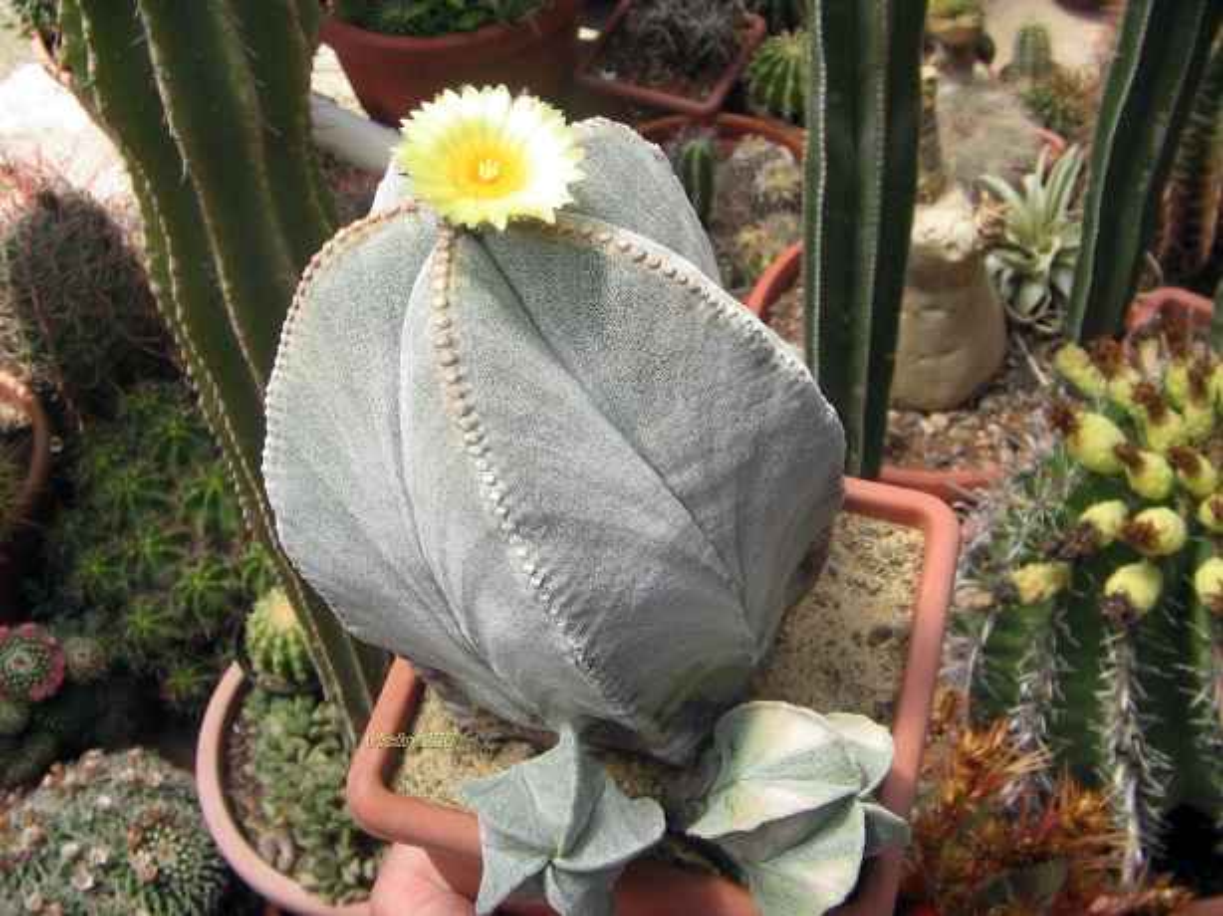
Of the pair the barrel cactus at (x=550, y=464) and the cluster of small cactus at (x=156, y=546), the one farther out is the cluster of small cactus.
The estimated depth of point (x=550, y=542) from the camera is 526 millimetres.
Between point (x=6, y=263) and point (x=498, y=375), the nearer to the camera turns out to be point (x=498, y=375).
